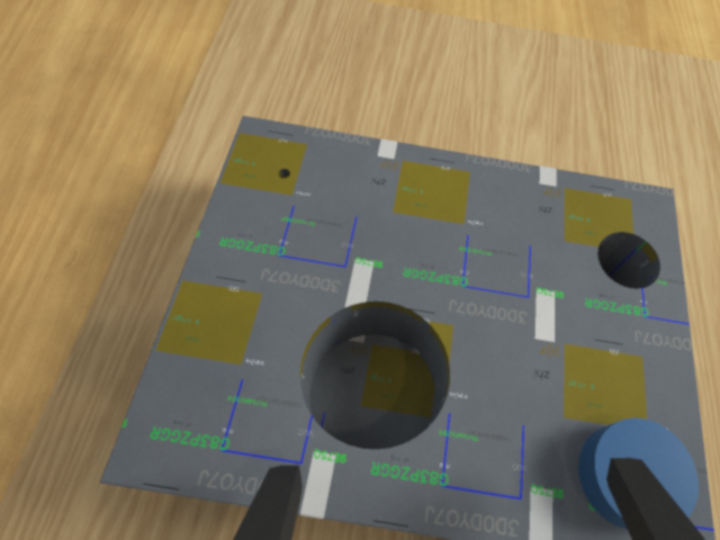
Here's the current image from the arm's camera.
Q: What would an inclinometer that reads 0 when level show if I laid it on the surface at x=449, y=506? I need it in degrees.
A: ~0°
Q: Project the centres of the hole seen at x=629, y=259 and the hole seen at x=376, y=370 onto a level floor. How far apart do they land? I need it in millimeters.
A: ~116 mm
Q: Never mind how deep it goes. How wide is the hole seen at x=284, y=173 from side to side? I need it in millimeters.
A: ~5 mm
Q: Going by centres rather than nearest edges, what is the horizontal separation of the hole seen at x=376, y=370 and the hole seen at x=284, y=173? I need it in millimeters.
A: ~95 mm
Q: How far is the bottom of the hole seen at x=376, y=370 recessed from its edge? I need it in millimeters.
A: ~40 mm
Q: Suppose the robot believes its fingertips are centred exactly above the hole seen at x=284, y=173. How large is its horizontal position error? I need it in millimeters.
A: ~137 mm
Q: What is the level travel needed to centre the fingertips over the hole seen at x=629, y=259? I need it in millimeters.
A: ~119 mm
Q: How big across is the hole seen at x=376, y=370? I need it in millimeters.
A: ~54 mm
